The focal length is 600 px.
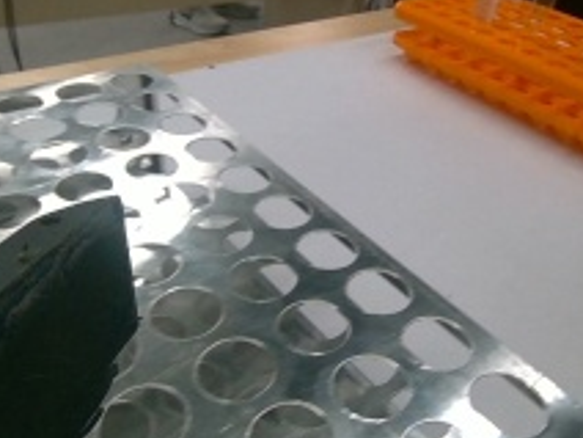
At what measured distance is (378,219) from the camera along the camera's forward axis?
12.54 inches

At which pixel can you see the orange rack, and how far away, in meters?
[562, 70], 0.382 meters

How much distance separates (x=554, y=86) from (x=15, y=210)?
1.088ft

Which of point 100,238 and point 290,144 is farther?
point 290,144

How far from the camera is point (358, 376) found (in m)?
0.143

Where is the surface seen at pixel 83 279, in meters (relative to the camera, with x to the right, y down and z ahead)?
(-0.026, 0.008, 0.080)

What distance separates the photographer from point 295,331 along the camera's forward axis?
0.154 meters

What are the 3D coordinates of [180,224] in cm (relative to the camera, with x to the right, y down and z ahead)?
(-3.4, 0.2, 18.8)

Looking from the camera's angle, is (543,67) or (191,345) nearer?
(191,345)

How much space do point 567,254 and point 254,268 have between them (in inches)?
7.88

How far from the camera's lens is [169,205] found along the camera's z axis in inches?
7.73

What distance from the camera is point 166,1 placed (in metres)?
1.622

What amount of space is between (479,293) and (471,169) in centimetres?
11.5

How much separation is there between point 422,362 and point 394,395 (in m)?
0.013

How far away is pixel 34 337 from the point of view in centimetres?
7.1

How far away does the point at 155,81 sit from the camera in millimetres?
271

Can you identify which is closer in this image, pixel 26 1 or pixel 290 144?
pixel 290 144

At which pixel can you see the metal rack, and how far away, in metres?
[235,290], 0.166 metres

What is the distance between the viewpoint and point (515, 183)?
354 millimetres
